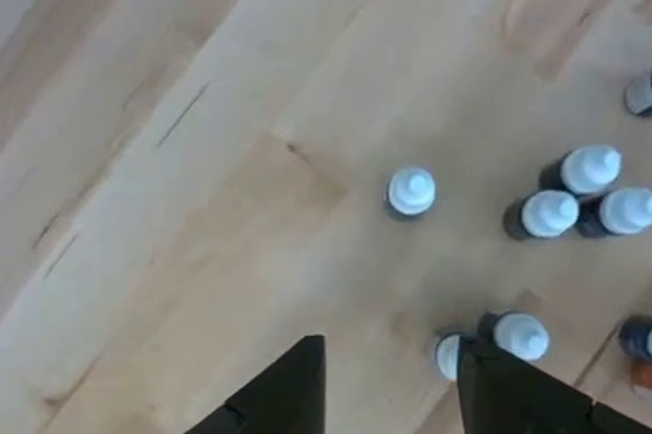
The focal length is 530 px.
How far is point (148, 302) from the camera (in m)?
0.24
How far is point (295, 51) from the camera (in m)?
0.24
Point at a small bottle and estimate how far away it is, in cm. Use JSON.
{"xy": [621, 212], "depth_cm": 19.8}
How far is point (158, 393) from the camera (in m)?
0.23
